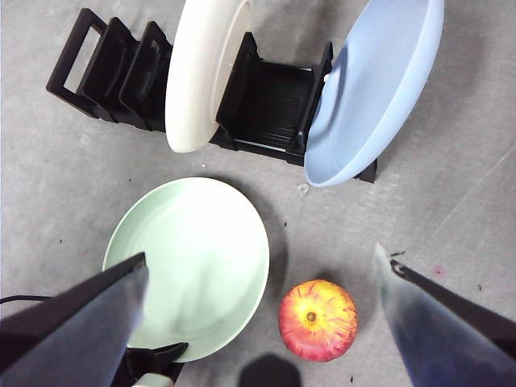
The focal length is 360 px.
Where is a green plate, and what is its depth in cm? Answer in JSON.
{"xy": [199, 233], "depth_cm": 42.3}
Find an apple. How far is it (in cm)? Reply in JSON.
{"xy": [318, 320], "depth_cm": 31.0}
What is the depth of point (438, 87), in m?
0.394
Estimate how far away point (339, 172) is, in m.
0.272
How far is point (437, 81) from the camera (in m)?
0.395
